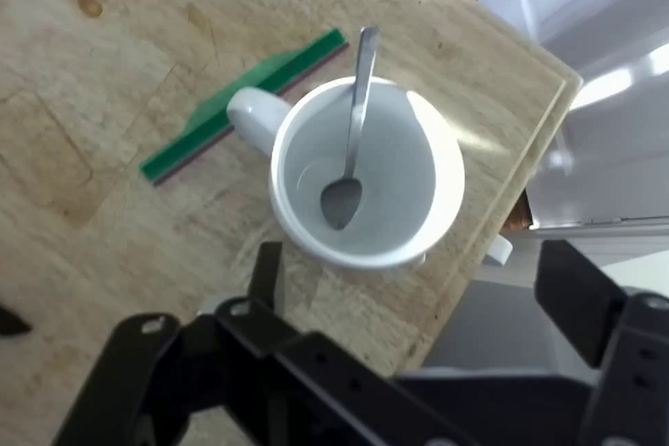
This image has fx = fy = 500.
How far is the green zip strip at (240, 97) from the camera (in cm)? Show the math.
Physical size ~ 16.3 cm
Endpoints: (142, 172), (334, 28)
Size in the image = sqrt((334 - 142)**2 + (172 - 28)**2) = 240 px
Distance from the camera = focal length * physical size / size in the image = 500 * 16.3 / 240 = 34.0 cm
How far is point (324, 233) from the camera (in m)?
0.325
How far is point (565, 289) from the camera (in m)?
0.145
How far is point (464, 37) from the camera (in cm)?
37.1
